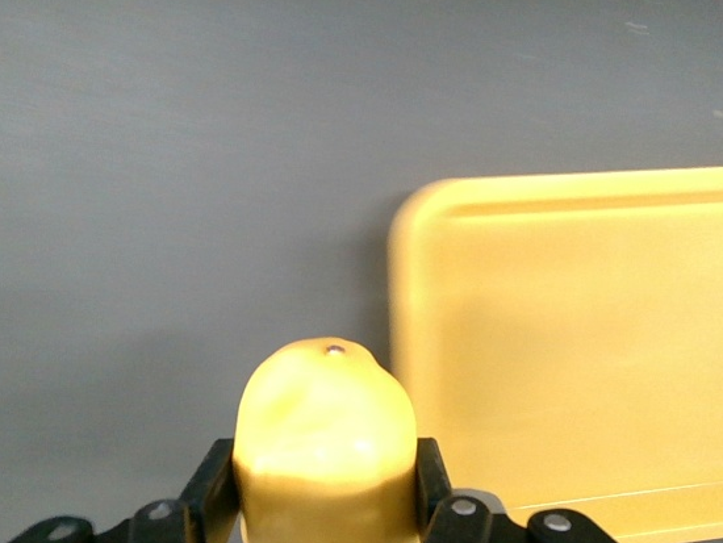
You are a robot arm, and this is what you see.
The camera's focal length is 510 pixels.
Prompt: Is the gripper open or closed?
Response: The fingers appear closed around something, though not fully shut.

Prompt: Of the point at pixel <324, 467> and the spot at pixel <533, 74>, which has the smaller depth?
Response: the point at pixel <324, 467>

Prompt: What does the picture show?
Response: A rounded yellow object sits between black gripper fingers, with a yellow tray-like item beside it on a grey surface.

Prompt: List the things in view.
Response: Rounded yellow object, yellow tray-like item, black gripper fingers, grey surface

